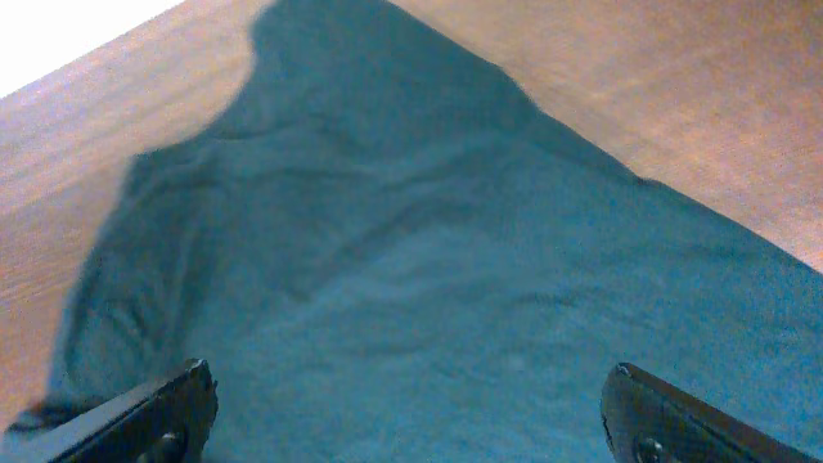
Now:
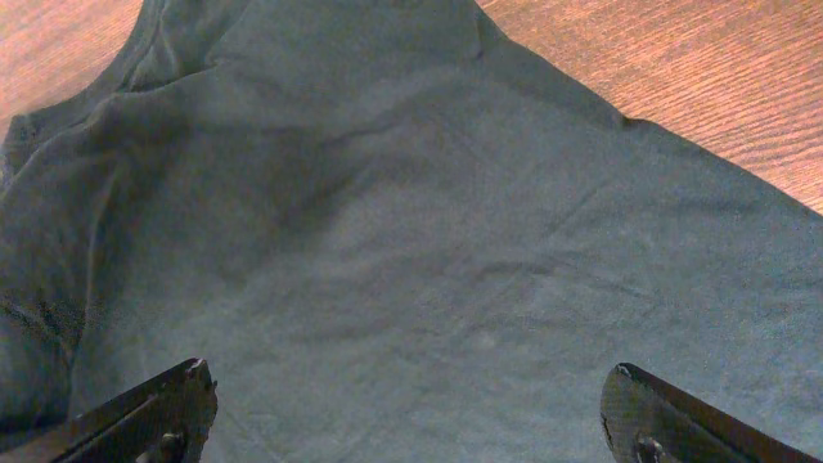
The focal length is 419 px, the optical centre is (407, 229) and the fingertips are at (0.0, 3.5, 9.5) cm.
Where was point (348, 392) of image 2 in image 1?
[391, 402]
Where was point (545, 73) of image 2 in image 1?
[572, 140]
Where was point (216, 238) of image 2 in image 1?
[287, 261]
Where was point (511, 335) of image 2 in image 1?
[538, 358]
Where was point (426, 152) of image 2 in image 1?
[472, 198]
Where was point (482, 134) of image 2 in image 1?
[519, 186]
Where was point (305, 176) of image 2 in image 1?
[368, 213]
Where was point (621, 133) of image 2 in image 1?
[636, 190]
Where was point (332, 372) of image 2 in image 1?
[378, 383]
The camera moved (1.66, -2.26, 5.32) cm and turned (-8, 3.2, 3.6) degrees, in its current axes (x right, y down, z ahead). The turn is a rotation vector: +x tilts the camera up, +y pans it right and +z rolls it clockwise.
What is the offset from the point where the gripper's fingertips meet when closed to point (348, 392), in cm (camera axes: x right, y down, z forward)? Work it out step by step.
In image 1: (391, 402)
Lens distortion: small
Corrected for the turn = (391, 402) rotated by (8, -3.2, -3.6) degrees = (377, 339)
Shift in y = 339 − 392 = -53 px
Pixels from centre = 339 − 229 = 110 px
Depth = (focal length × move down − pixels from centre × move ahead) ÷ shift = (419 × (-2.26) − 110 × 5.32) ÷ (-53) = (-946.94 − 585.2) ÷ (-53) = -1532.14 ÷ (-53) = 28.9 cm
Right of the camera = (x − centre x) × depth ÷ focal length = (348 − 407) × 28.9 ÷ 419 = -4.1 cm
Down from the camera = (y − centre y) × depth ÷ focal length = (392 − 229) × 28.9 ÷ 419 = 11.2 cm
From the fingertips = (right, down, depth) − fingertips = (-4.1, 11.2, 28.9) − (0.0, 3.5, 9.5) = (-4.1, 7.7, 19.4) cm
Between the fingers? no
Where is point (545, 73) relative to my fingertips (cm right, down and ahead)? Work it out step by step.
In image 1: (572, 140)
Lens distortion: small
Corrected for the turn = (572, 140) rotated by (8, -3.2, -3.6) degrees = (544, 69)
Shift in y = 69 − 73 = -4 px, too small to triangulate
Estimated depth ≈ 26.3 cm
Right of the camera = (x − centre x) × depth ÷ focal length = (545 − 407) × 26.3 ÷ 419 = 8.7 cm
Down from the camera = (y − centre y) × depth ÷ focal length = (73 − 229) × 26.3 ÷ 419 = -9.8 cm
From the fingertips = (right, down, depth) − fingertips = (8.7, -9.8, 26.3) − (0.0, 3.5, 9.5) = (8.7, -13.3, 16.8) cm
Between the fingers? no
